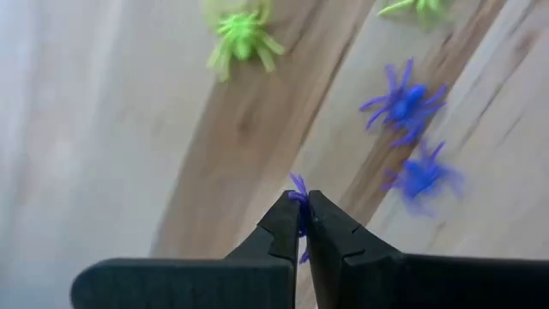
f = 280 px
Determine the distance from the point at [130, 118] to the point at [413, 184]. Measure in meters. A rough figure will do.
around 0.13m
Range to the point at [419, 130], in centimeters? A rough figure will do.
around 12cm
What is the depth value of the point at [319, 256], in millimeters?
around 79mm
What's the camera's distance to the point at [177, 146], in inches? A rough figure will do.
around 5in
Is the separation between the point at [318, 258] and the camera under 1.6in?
no
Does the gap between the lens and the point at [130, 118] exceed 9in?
no
